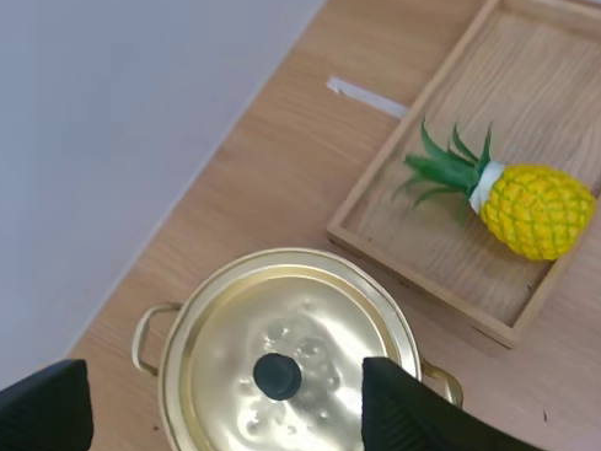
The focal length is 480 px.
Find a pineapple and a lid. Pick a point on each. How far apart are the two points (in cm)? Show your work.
Pineapple: at (536, 209), depth ≈ 29.8 cm
Lid: at (269, 344), depth ≈ 31.1 cm
Offset in the image plane ≈ 18.9 cm
Depth offset = 31.1 - 29.8 = 1.3 cm
Distance = √(offset in the image plane² + depth offset²) = √(18.9² + 1.3²) = 18.9 cm
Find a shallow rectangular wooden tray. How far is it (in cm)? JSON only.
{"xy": [561, 74], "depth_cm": 37.7}
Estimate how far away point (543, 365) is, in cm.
32.9
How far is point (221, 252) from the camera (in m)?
0.43
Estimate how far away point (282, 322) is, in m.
0.32
